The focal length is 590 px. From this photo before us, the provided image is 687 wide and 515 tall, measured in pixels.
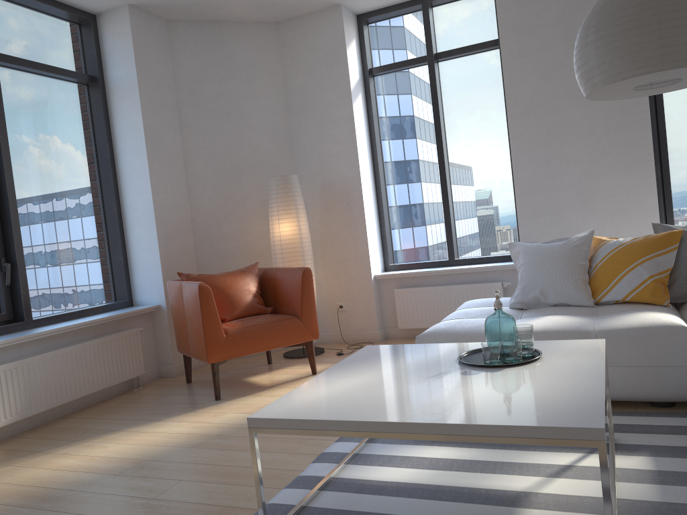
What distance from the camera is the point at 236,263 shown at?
5332 millimetres

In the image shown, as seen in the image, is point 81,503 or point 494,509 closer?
point 494,509

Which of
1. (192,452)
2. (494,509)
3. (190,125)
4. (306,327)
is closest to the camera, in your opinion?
(494,509)

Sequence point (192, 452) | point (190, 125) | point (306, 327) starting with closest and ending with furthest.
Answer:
point (192, 452)
point (306, 327)
point (190, 125)

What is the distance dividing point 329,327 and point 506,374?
136 inches

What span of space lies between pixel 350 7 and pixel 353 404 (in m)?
4.29

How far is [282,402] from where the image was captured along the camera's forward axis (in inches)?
82.7

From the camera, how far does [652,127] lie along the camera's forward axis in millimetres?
4622

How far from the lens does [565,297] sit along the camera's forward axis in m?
3.49

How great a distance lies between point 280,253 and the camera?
4.99 meters

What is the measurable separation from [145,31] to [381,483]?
4122 millimetres

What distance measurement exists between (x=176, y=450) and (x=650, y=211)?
3.63m

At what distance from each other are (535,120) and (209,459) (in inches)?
136

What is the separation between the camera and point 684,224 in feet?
15.4

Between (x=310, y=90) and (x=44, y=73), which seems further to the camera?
(x=310, y=90)

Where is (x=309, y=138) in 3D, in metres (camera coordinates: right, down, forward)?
(-0.31, -1.09, 5.44)

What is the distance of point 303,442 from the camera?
2.96m

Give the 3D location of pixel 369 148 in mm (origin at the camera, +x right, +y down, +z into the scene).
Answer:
(240, -1012, 5524)

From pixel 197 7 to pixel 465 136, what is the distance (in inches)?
99.9

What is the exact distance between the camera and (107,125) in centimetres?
486

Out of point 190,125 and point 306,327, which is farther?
point 190,125

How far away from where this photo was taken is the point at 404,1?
17.4 ft

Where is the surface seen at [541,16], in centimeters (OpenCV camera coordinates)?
(152, -185, 456)
